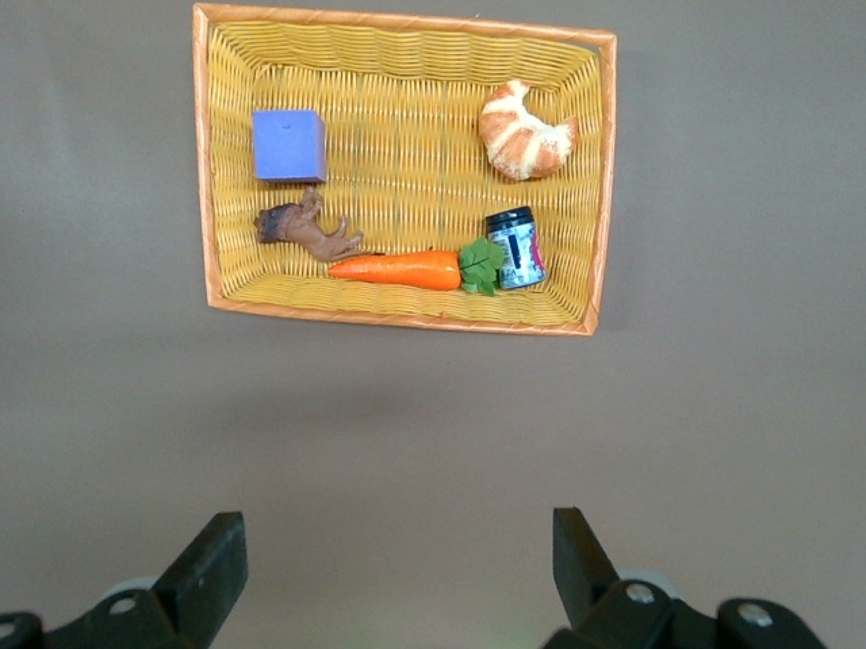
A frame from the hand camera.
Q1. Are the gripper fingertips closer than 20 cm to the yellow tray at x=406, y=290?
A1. Nope.

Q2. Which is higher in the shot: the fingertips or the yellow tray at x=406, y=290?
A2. The yellow tray at x=406, y=290.

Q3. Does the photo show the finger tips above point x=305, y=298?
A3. Nope.

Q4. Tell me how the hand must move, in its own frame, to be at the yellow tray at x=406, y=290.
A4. 1.7 cm to the left, 5.2 cm up, 40.4 cm forward.

